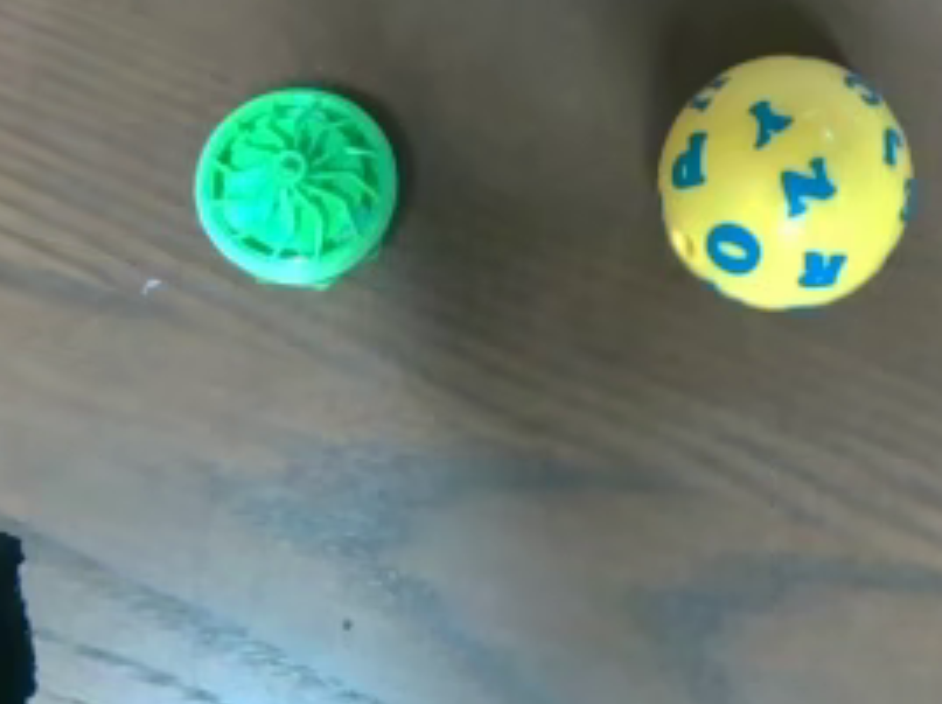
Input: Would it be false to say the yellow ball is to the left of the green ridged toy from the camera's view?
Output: Yes.
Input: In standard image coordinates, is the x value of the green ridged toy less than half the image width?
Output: Yes.
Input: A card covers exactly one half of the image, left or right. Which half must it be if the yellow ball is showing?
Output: Left.
